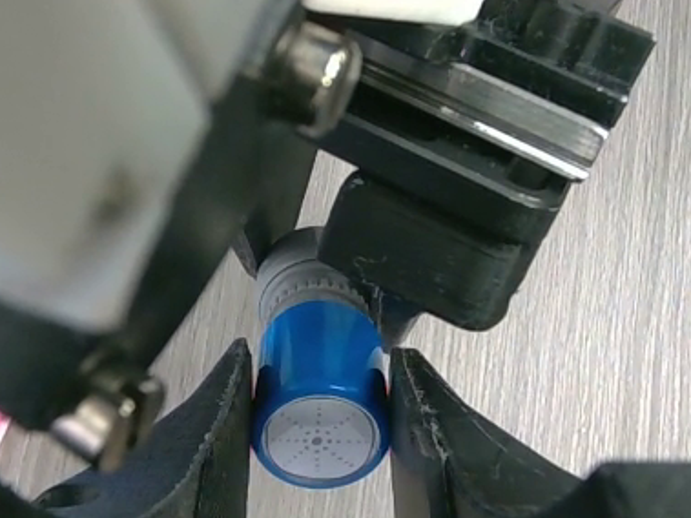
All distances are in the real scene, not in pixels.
Pixel (604, 41) and pixel (358, 294) are 3.8 inches apart.
Pixel (604, 41) is at a depth of 3.1 inches.
The distance from the camera to pixel (520, 495) comes out to 2.9 inches.
Pixel (278, 371) has a depth from the camera of 5.6 inches.
Between pixel (420, 380) and pixel (425, 113), the one closer to the camera is pixel (425, 113).
Comparing pixel (675, 427) with pixel (358, 294), the nearer to the camera is pixel (358, 294).
The direct distance between pixel (278, 371) and pixel (520, 495) works out to 2.9 inches.
